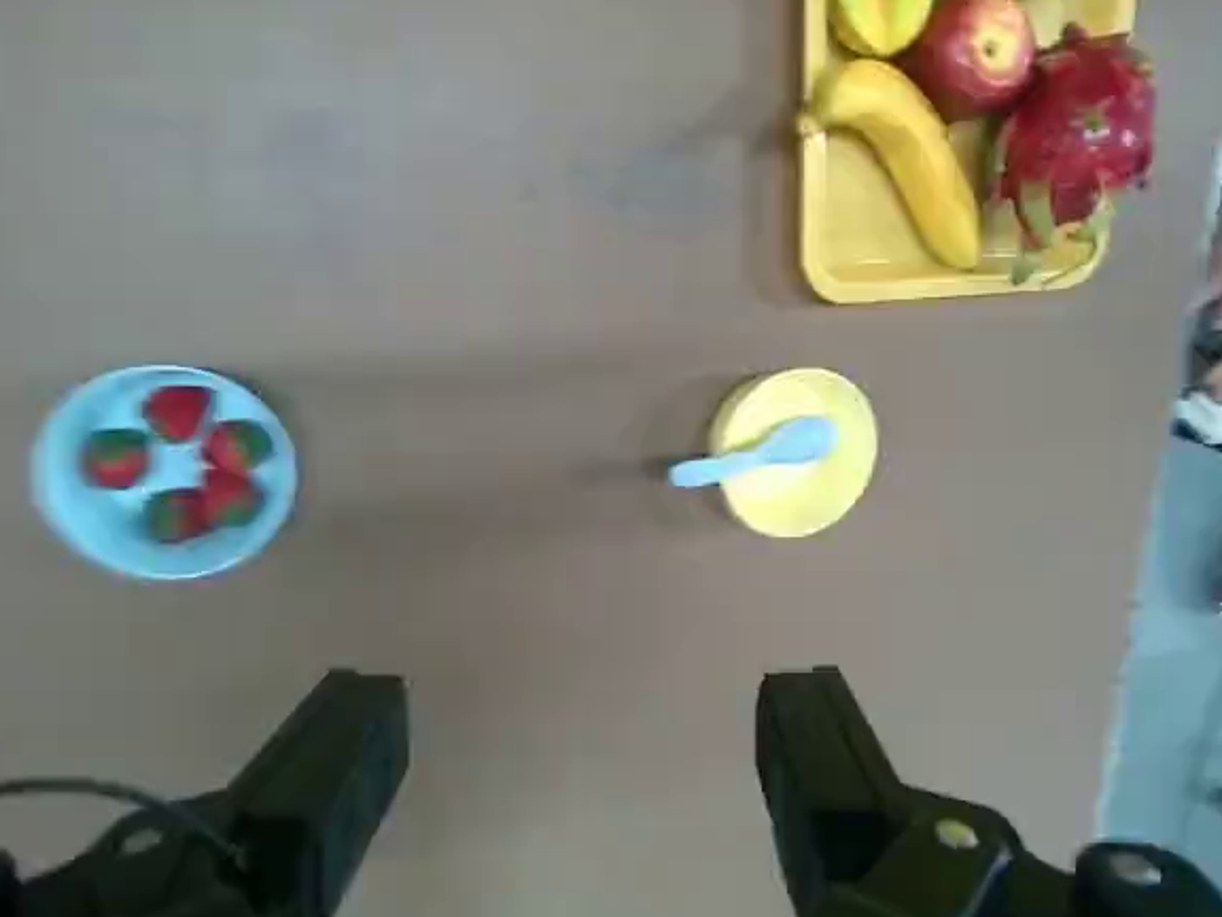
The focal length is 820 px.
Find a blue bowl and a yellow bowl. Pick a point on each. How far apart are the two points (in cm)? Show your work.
Blue bowl: pixel (162, 470), depth ≈ 46.4 cm
Yellow bowl: pixel (813, 504), depth ≈ 58.2 cm
Offset across the image ≈ 39.6 cm
Depth offset = 58.2 - 46.4 = 11.8 cm
Distance = √(offset across the image² + depth offset²) = √(39.6² + 11.8²) = 41.3 cm
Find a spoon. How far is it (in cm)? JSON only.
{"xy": [752, 457], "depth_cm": 54.7}
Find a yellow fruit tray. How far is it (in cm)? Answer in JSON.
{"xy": [847, 262], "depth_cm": 58.9}
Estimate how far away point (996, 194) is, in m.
0.569
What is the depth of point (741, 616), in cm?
63.0
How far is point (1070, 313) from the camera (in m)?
0.669
